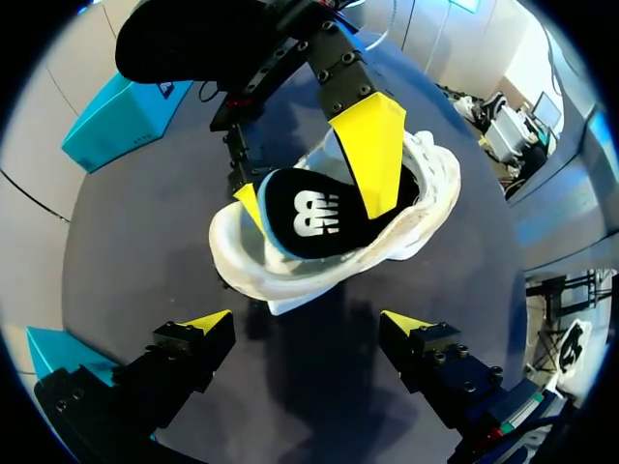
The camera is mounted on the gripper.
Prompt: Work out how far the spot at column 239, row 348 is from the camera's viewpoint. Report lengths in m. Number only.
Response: 0.185

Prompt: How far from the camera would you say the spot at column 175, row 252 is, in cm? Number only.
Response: 21.8

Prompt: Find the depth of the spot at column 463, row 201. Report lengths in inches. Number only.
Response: 9.4

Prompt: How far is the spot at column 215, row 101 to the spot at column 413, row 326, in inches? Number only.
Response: 18.0

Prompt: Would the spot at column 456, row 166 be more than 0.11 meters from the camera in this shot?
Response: yes

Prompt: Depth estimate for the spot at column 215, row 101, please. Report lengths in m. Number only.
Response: 0.314

